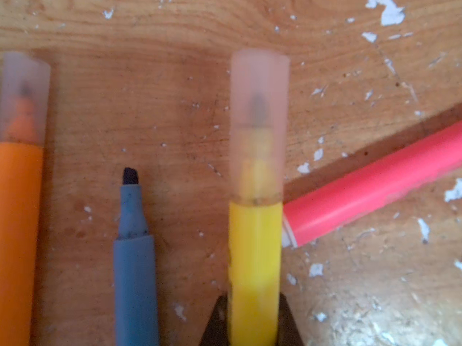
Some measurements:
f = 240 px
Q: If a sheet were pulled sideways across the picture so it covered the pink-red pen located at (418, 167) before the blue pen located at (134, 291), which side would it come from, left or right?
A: right
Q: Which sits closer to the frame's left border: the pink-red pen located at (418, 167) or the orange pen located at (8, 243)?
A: the orange pen
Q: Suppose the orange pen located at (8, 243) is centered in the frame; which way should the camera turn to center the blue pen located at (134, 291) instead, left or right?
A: right
